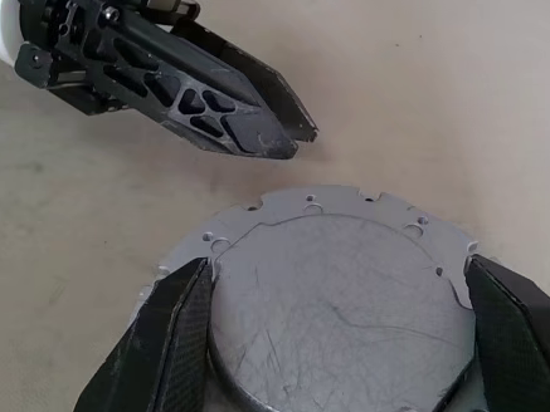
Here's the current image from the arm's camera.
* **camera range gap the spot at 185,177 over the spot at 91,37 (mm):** 43
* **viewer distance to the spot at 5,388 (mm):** 135
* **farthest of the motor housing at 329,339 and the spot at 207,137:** spot at 207,137
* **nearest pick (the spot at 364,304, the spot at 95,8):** spot at 364,304
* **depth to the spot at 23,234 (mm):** 175
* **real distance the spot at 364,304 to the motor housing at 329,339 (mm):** 11
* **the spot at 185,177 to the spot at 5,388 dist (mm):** 93
